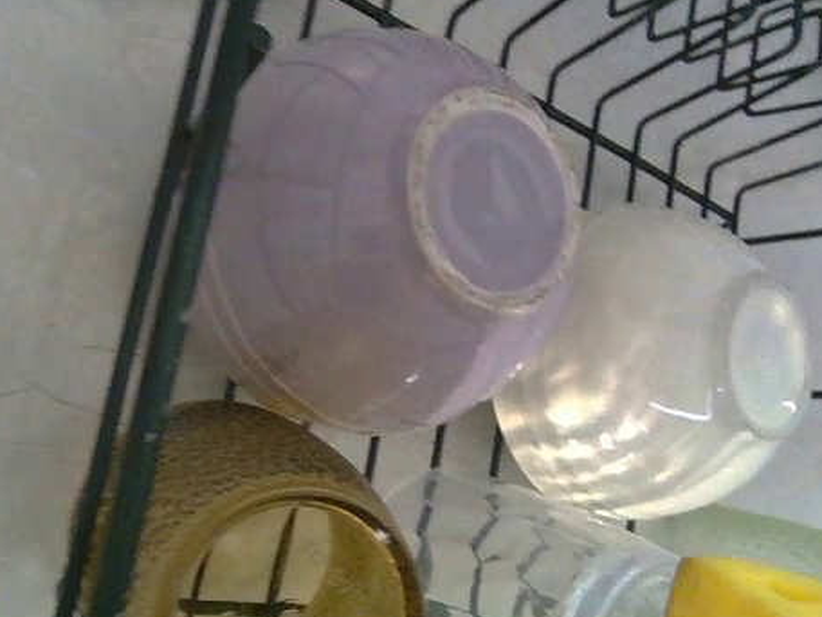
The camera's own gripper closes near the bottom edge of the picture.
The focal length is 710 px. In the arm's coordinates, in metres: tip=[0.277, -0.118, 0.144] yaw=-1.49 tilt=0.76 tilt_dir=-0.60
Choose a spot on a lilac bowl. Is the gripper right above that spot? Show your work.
Lilac bowl: at (393, 231)
Spot straight below the gripper: (93, 499)
Offset right in the picture: about 0.040 m
Offset up in the picture: about 0.062 m
Picture right, in the arm's axes = (cos(yaw), sin(yaw)) = (cos(-1.49), sin(-1.49)) = (0.081, -0.997)
Picture up, in the arm's axes = (-sin(yaw), cos(yaw)) = (0.997, 0.081)
Move = offset right * picture right + offset up * picture up = 0.040 * (0.081, -0.997) + 0.062 * (0.997, 0.081) = (0.065, -0.035) m
Goal = tip + move = (0.277, -0.118) + (0.065, -0.035) = (0.342, -0.153) m
Distance to move = sqrt(0.065^2 + (-0.035)^2) = 0.074 m
Lined up (within 0.02 m)? 0.074 >= 0.02, so no
